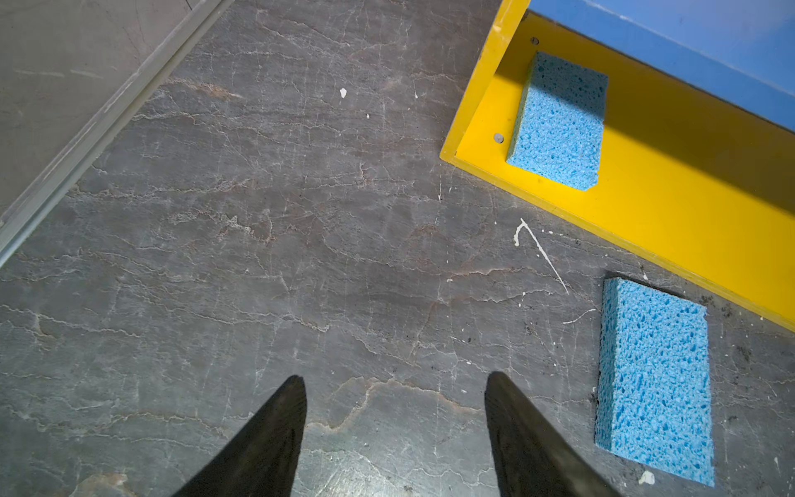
Taking the white scratch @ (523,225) as the fixed target, in which direction, right or left, must the blue sponge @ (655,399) travel within the frame?
left

The white scratch stays where it is. Does the blue sponge need to move up or down in the image to get there?
up

